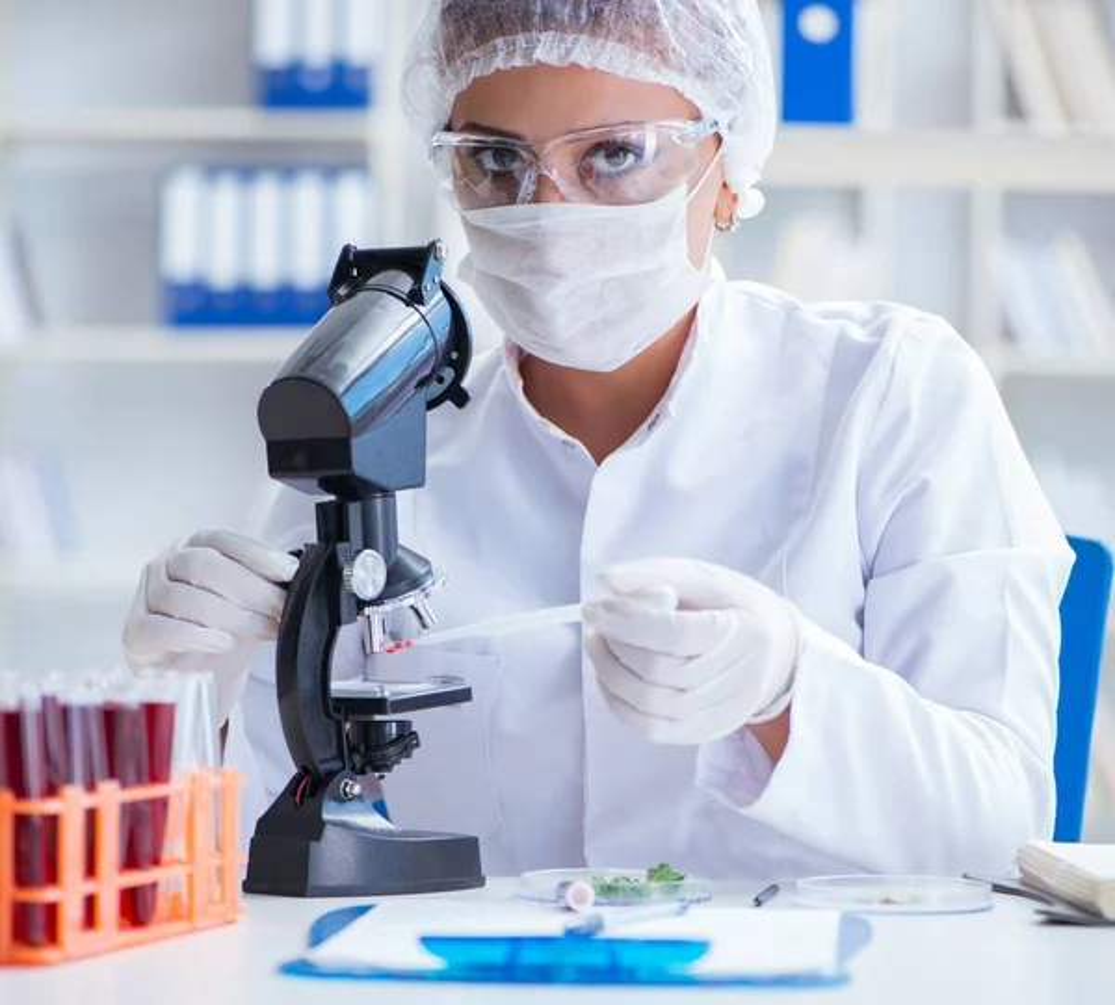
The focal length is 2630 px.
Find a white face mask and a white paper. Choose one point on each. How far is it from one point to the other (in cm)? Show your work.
White face mask: at (584, 275), depth ≈ 143.0 cm
White paper: at (521, 918), depth ≈ 108.1 cm
Gap across the image ≈ 29.6 cm
Depth gap = 143.0 - 108.1 = 34.9 cm
Distance = sqrt(gap across the image^2 + depth gap^2) = sqrt(29.6^2 + 34.9^2) = 45.8 cm
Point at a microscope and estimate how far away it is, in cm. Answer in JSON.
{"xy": [361, 576], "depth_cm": 115.6}
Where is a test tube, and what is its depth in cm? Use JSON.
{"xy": [86, 760], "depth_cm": 100.0}
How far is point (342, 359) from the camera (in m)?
1.129
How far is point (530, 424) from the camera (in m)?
1.499
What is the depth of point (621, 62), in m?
1.411
